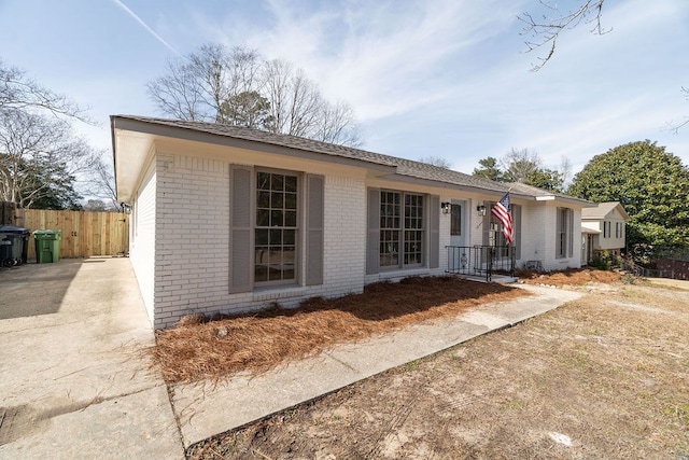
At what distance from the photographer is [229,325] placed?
4.11 meters

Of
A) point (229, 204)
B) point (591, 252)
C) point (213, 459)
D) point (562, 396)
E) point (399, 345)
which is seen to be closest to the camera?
point (213, 459)

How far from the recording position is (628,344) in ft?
13.9

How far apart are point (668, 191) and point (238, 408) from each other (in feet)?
93.2

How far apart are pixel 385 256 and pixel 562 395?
4.88m

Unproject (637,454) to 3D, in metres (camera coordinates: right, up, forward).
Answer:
(1.99, -1.52, 2.09)

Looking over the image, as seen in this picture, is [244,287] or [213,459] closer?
[213,459]

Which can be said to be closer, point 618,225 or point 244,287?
point 244,287

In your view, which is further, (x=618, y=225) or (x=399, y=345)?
(x=618, y=225)

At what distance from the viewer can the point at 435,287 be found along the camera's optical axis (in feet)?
23.1

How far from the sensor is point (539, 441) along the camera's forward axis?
2.19m

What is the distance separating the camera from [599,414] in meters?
2.54

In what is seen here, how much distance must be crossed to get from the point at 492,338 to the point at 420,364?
1.52m

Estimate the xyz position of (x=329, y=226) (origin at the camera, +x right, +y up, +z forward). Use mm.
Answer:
(-267, 59, 5660)

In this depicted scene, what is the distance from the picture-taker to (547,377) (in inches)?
125

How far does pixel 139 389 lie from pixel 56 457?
82cm

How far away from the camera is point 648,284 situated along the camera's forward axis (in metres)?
12.1

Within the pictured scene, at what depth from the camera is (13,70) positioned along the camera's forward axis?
31.4 ft

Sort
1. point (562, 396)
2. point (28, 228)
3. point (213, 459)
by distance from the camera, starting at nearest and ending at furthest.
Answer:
point (213, 459)
point (562, 396)
point (28, 228)

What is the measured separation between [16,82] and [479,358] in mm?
14541

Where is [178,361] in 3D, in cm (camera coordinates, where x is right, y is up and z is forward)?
(-172, -136, 319)

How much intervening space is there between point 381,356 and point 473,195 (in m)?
7.18

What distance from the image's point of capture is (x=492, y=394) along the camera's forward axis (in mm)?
2803
